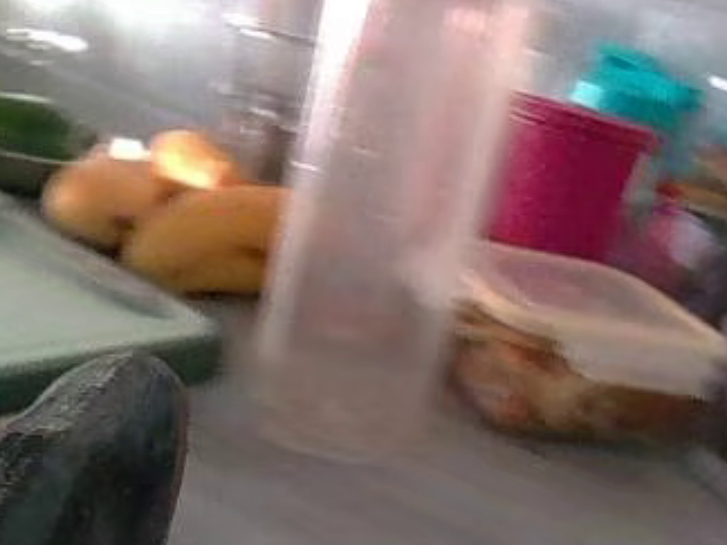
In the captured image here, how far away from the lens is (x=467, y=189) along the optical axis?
1.164ft

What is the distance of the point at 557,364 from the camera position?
429 millimetres

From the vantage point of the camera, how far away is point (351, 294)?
36.2cm

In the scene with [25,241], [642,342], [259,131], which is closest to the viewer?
[642,342]

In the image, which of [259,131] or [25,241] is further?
[259,131]

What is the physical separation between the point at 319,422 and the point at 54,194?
27.0 cm

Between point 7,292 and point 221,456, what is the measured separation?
141mm

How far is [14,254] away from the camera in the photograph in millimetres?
475

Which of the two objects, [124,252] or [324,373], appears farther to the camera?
[124,252]

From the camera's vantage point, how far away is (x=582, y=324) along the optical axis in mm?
419

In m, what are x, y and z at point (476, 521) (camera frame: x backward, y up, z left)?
(-0.353, -0.099, -0.045)

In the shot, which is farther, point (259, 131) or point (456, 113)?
point (259, 131)

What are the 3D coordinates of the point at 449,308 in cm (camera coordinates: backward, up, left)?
(-37.2, -1.5, -3.6)

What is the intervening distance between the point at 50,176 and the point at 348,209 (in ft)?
1.196

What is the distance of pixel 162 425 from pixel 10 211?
18.79 inches

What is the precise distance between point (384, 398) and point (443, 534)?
2.46 inches

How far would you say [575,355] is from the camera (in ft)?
1.329

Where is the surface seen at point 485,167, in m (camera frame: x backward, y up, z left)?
(-0.356, 0.040, -0.048)

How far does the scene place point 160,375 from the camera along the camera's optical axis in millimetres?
95

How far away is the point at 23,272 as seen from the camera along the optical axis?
0.455 metres

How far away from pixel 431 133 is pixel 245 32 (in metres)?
0.524

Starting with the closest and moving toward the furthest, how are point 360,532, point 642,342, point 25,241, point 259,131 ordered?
1. point 360,532
2. point 642,342
3. point 25,241
4. point 259,131

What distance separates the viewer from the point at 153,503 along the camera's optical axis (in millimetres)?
86
